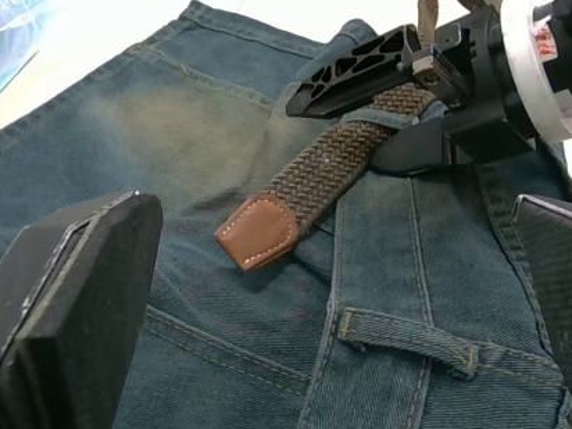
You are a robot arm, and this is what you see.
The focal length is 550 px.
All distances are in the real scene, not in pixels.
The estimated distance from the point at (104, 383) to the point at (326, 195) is 8 in.
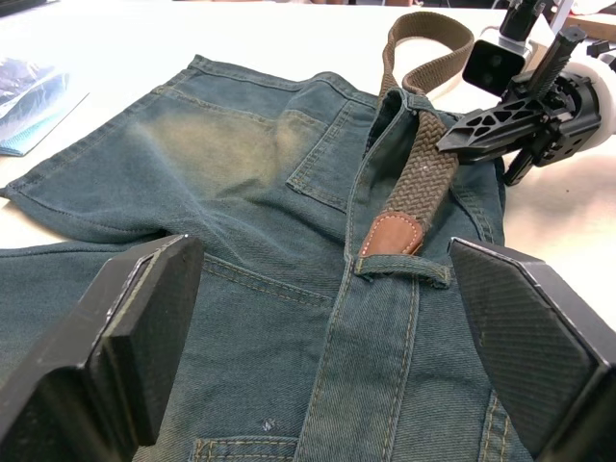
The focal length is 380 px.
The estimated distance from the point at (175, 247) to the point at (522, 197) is 12 in.
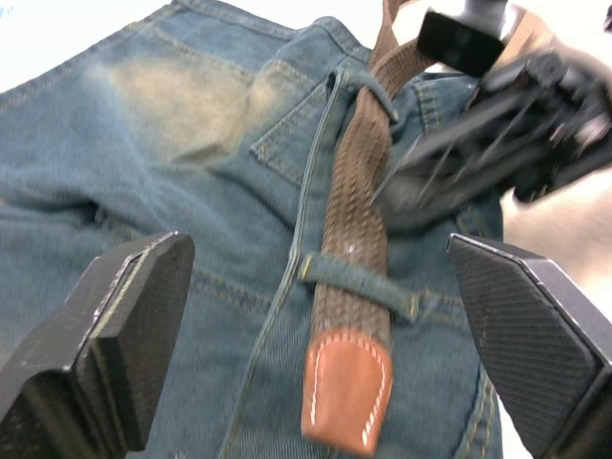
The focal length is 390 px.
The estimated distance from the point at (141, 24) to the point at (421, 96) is 11 in.
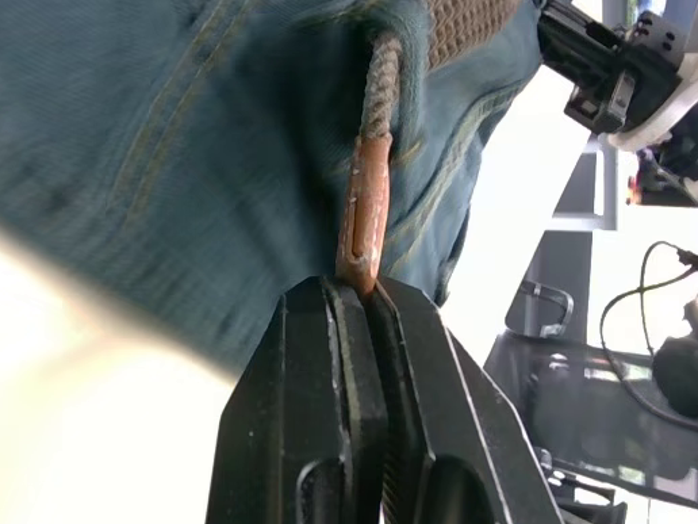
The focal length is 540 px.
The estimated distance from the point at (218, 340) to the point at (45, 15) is 4 in.
